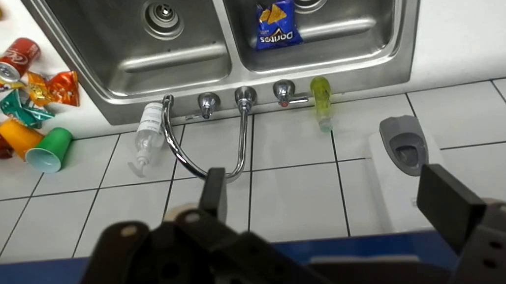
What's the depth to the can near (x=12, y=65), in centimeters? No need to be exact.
81 centimeters

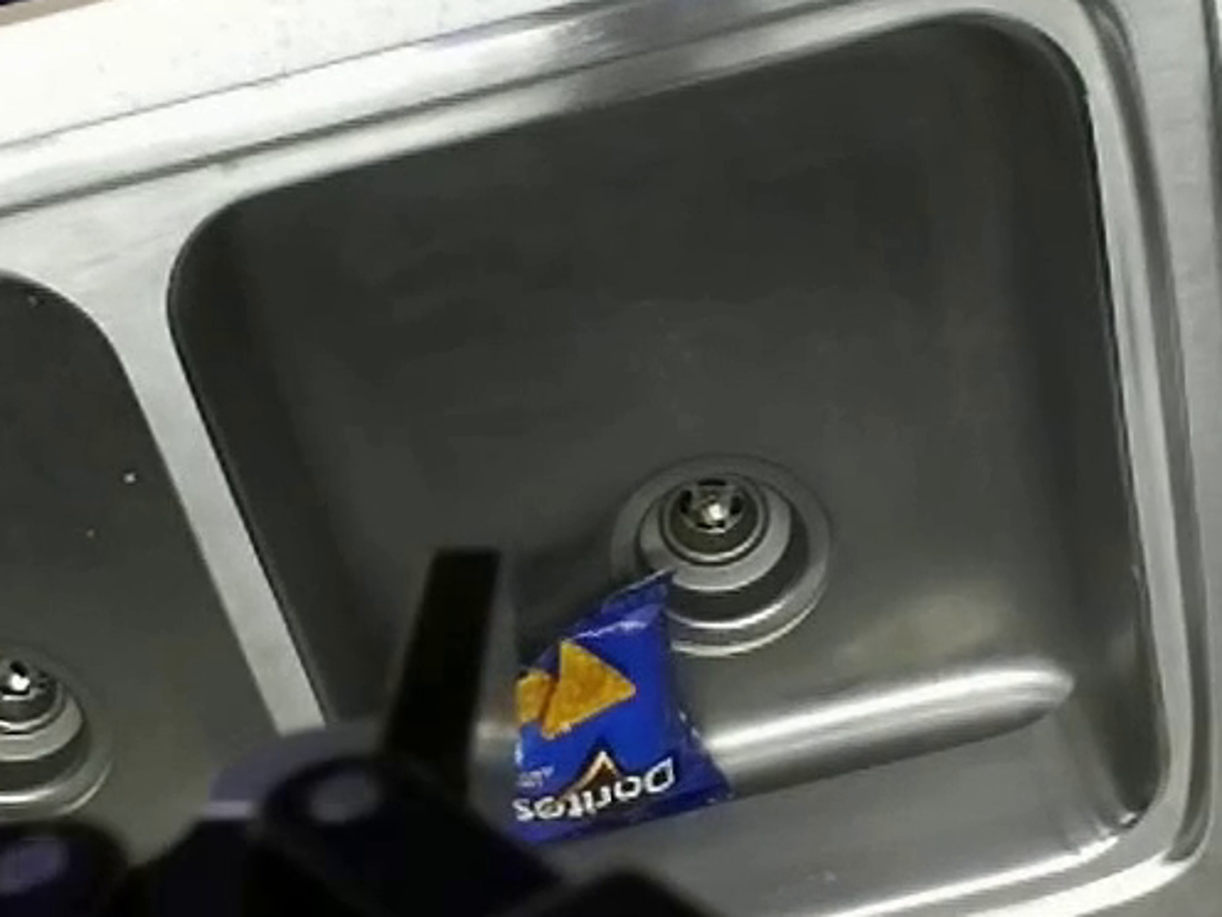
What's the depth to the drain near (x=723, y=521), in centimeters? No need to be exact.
87 centimeters

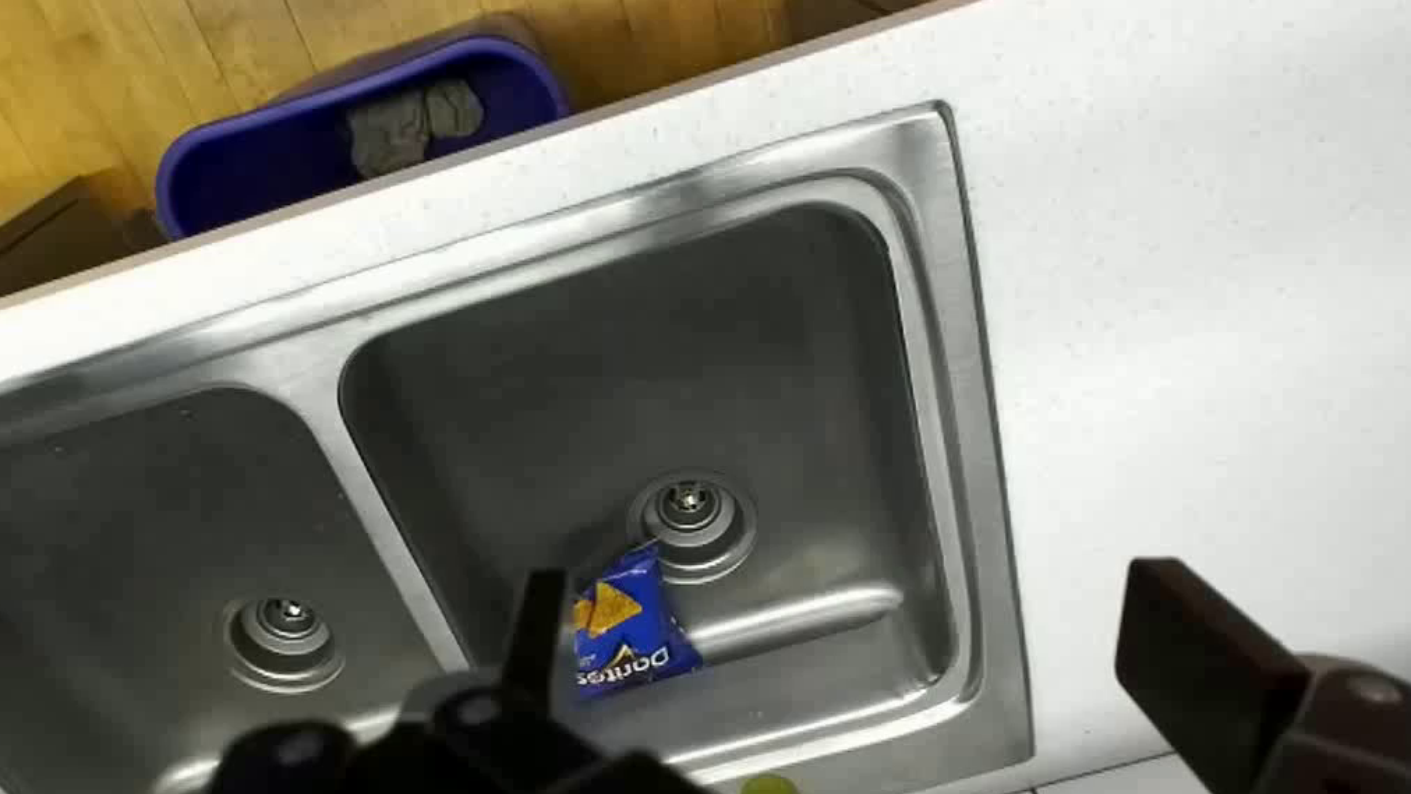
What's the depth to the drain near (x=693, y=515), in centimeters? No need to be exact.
83 centimeters

